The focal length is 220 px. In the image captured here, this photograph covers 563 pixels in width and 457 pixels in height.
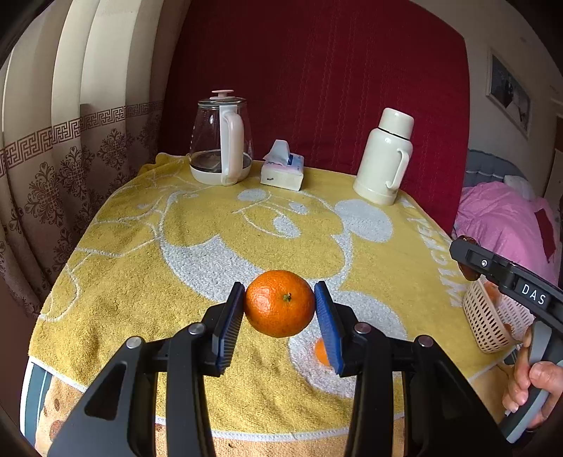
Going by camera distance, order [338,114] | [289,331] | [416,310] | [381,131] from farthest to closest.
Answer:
1. [338,114]
2. [381,131]
3. [416,310]
4. [289,331]

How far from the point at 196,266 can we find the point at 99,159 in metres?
0.625

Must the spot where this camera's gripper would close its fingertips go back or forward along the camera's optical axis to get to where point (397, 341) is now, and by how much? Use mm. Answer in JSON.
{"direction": "back", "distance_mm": 61}

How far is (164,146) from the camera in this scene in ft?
3.084

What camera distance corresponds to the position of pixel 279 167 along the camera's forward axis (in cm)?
46.7

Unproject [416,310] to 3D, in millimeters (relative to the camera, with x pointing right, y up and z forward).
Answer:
(199, -113, 253)

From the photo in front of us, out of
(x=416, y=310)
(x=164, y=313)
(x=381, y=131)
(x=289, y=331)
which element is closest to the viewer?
(x=289, y=331)

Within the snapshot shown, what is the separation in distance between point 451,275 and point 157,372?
0.470 meters

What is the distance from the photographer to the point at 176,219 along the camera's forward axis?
0.328 m

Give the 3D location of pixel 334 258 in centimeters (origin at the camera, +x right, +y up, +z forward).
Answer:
(8.5, -4.0, 32.3)

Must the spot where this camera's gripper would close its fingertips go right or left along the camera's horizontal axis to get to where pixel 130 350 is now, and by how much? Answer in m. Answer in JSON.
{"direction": "left", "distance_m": 0.055}

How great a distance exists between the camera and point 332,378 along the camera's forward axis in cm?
17.1

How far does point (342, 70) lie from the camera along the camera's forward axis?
802 millimetres

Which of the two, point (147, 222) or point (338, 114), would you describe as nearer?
point (147, 222)

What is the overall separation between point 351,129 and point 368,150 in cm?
52.4

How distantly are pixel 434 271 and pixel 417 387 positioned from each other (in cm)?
37.6

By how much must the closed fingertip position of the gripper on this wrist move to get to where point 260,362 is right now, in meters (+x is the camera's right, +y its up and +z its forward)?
(-0.018, -0.090, 0.049)

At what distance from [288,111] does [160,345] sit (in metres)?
1.015

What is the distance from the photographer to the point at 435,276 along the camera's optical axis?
31.8 centimetres

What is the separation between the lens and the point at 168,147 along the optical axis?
94.3 centimetres

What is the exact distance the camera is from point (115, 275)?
220 mm

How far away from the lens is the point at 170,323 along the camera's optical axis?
7.69 inches

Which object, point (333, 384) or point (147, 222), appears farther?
point (147, 222)

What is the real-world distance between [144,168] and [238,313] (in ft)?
1.698

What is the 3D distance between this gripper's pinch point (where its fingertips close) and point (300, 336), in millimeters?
115

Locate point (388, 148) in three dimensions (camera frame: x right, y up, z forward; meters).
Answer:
(0.261, 0.198, 0.442)
